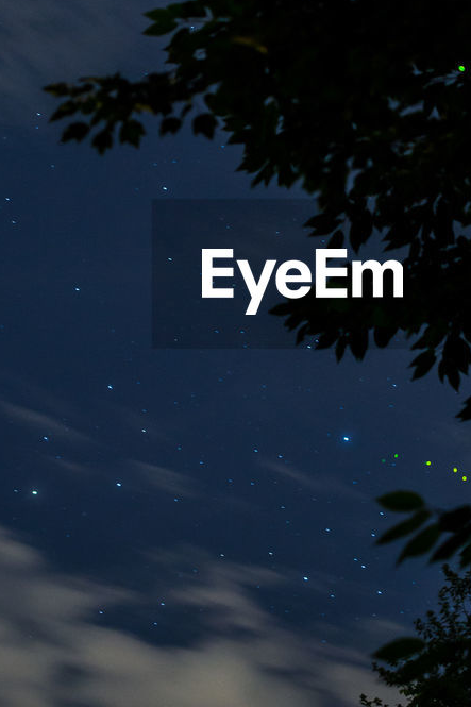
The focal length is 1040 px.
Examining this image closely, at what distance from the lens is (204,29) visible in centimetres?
453

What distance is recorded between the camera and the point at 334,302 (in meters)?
6.23

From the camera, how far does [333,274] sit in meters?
6.67

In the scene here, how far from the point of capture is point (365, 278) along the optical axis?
6.48 metres

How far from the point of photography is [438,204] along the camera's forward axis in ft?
21.5

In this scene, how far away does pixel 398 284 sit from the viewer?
632cm
